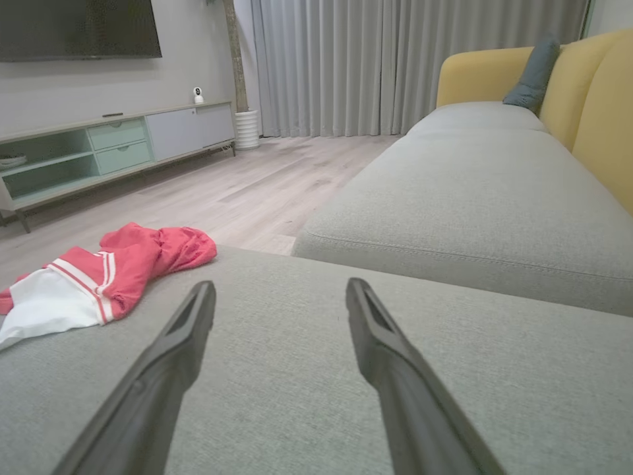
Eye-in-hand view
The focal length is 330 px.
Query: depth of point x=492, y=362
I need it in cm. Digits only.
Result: 24.6
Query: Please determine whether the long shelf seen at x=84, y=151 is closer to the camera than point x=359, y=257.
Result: No.
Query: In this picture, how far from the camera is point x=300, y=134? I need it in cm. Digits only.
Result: 407.7
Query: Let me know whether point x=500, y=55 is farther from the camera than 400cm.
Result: No.
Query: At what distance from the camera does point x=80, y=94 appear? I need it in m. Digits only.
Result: 2.100
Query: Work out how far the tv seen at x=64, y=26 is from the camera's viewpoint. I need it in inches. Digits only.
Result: 74.5
